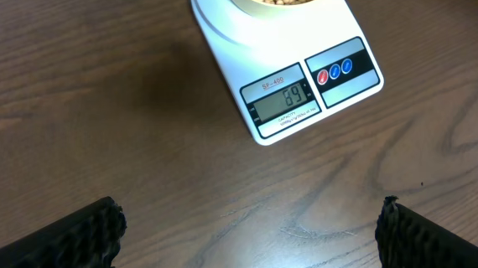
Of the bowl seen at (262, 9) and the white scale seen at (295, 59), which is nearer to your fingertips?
It's the bowl that's closer.

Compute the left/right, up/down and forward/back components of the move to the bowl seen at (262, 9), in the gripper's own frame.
Shift 7 mm to the right, 57 mm up and 169 mm forward.

